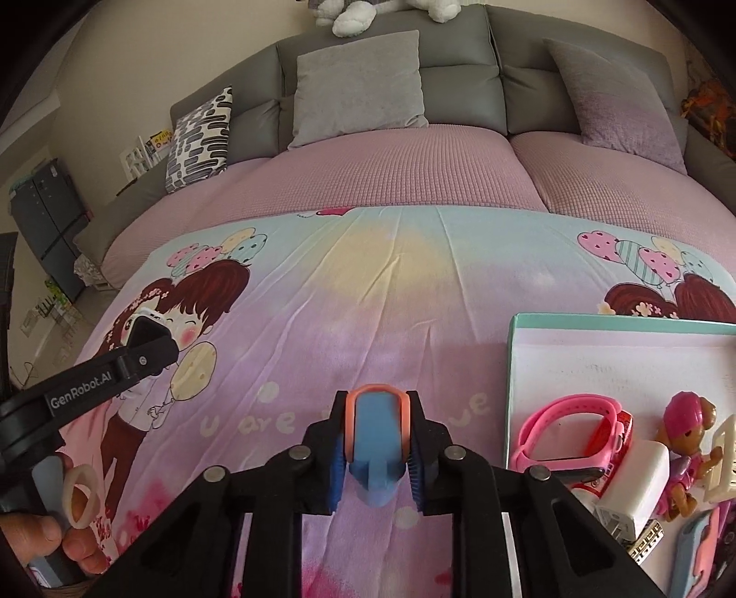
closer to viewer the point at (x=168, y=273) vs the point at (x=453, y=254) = point at (x=453, y=254)
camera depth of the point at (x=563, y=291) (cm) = 19.6
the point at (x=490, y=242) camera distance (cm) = 25.1
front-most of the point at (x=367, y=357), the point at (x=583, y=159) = point at (x=367, y=357)
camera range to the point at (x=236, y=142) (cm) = 84.5
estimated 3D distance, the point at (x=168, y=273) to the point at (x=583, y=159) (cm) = 78.2
